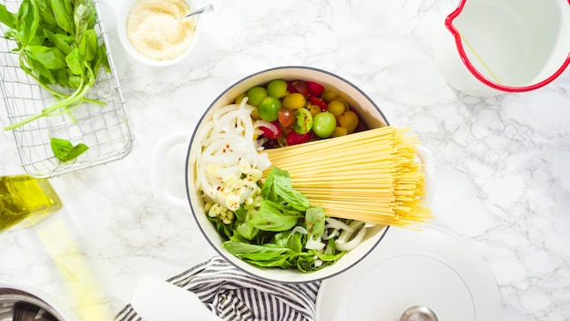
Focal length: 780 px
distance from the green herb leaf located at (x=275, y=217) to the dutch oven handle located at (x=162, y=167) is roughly 14.5 cm
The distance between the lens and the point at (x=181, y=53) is 101.7 cm.
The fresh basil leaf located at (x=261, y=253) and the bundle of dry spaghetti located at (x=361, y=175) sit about 15.1 cm from each other.
